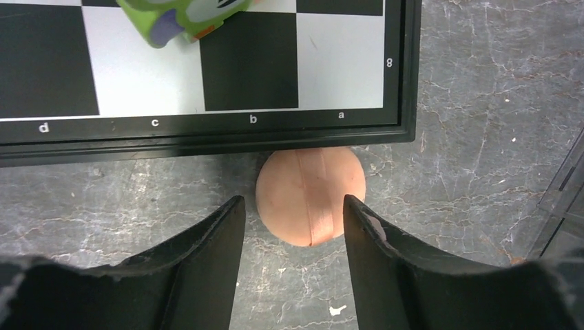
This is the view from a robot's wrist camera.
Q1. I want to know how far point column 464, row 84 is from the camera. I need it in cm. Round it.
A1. About 17 cm.

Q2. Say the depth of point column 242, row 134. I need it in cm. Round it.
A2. About 11 cm.

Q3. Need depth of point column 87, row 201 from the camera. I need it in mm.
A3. About 141 mm.

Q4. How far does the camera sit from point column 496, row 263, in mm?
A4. About 203 mm.

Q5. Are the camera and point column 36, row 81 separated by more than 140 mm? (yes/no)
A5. No.

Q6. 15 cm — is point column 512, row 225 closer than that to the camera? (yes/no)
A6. No.

